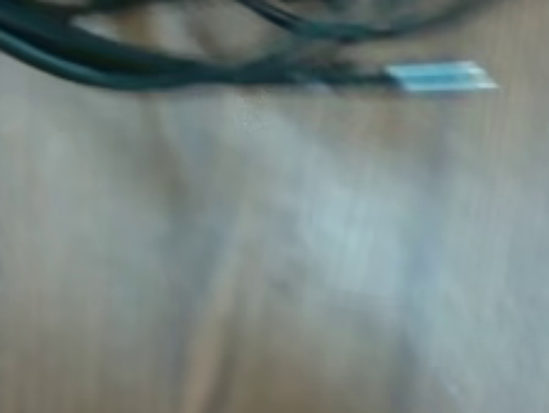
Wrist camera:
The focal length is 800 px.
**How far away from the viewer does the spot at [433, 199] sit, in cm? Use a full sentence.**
The spot at [433, 199] appears at a camera distance of 28.8 centimeters.

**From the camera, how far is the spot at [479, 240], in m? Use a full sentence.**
The spot at [479, 240] sits 0.287 meters from the camera.

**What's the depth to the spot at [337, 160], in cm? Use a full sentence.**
From where the picture was taken, the spot at [337, 160] is about 29.0 centimeters away.

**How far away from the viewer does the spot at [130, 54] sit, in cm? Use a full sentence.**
The spot at [130, 54] has a depth from the camera of 29.3 centimeters.

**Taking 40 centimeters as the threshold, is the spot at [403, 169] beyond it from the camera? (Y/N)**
N

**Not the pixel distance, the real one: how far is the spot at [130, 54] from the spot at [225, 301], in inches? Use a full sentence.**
The spot at [225, 301] lies at a distance from the spot at [130, 54] of about 3.7 inches.

